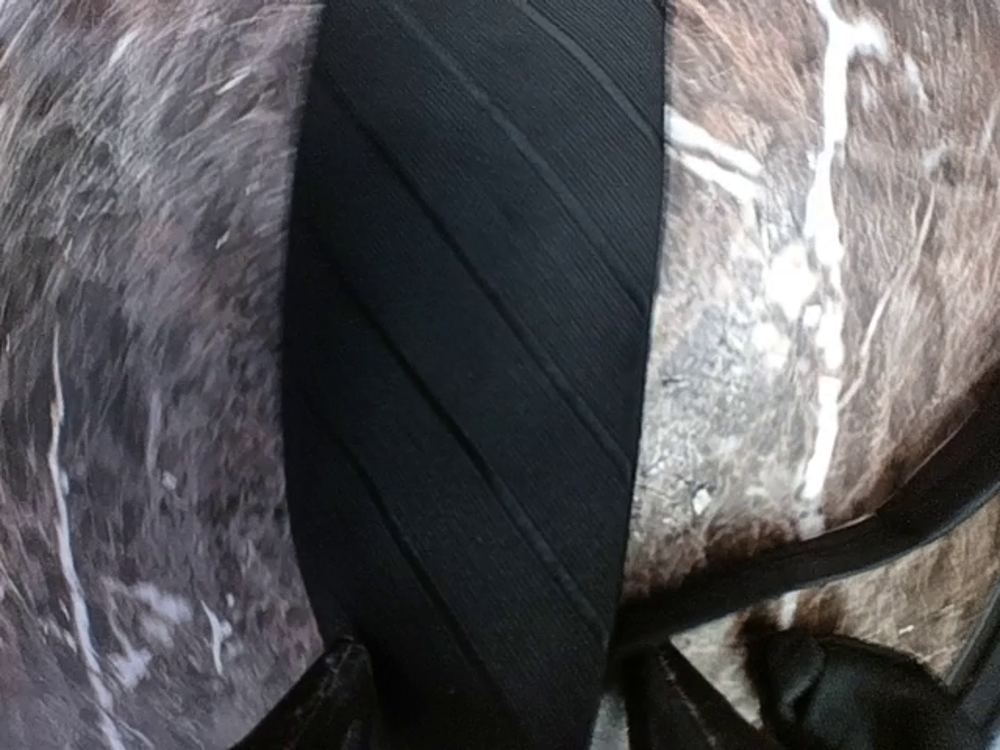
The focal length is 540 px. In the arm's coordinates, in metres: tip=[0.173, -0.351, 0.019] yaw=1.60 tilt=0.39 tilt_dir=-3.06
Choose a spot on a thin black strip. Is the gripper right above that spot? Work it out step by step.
Thin black strip: pixel (874, 532)
Spot straight below the gripper: (499, 661)
Offset right in the picture ~ 0.079 m
Offset up in the picture ~ 0.021 m
Picture right, in the arm's axes = (cos(yaw), sin(yaw)) = (cos(1.60), sin(1.60)) = (-0.029, 1.000)
Picture up, in the arm's axes = (-sin(yaw), cos(yaw)) = (-1.000, -0.029)
Move = offset right * picture right + offset up * picture up = 0.079 * (-0.029, 1.000) + 0.021 * (-1.000, -0.029) = (-0.023, 0.078) m
Target = tip + move = (0.173, -0.351) + (-0.023, 0.078) = (0.150, -0.273) m
Length of the move = sqrt((-0.023)**2 + 0.078**2) = 0.081 m
Lined up (within 0.02 m)? 0.081 >= 0.02, so no
